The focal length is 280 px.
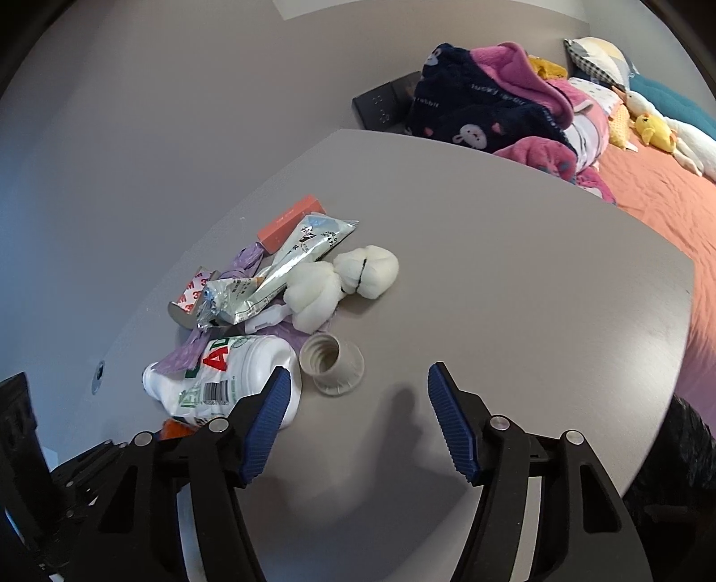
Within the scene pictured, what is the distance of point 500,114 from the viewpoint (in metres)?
0.279

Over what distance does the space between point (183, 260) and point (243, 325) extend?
244 mm

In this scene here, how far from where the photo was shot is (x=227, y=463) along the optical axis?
61 millimetres

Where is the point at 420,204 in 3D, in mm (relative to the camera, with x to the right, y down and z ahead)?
(51, -79, 212)

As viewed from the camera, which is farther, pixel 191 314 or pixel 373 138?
pixel 373 138

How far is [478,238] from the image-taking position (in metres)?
0.173

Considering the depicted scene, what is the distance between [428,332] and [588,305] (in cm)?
10.1

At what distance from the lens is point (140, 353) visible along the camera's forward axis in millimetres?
261

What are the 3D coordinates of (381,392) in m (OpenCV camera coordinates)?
(0.012, 0.049, 0.142)

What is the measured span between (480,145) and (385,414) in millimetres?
370

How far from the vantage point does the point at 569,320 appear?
12.0 cm

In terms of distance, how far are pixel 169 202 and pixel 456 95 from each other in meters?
0.443

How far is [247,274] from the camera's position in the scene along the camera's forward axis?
22.9 cm

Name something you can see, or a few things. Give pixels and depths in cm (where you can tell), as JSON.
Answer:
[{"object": "bottle", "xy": [233, 376], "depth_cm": 13.4}, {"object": "coral box", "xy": [291, 220], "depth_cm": 23.6}, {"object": "silver pouch", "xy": [278, 278], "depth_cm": 18.7}, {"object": "black trash bag", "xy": [689, 448]}, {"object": "orange bed", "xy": [662, 188]}, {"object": "beige threaded cap", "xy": [331, 365]}]

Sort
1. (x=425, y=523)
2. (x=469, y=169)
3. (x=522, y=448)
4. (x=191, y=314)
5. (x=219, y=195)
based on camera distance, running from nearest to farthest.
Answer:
(x=522, y=448)
(x=425, y=523)
(x=191, y=314)
(x=469, y=169)
(x=219, y=195)

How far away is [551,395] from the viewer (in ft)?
0.347

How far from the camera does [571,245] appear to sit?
141 mm

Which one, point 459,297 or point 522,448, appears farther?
point 459,297
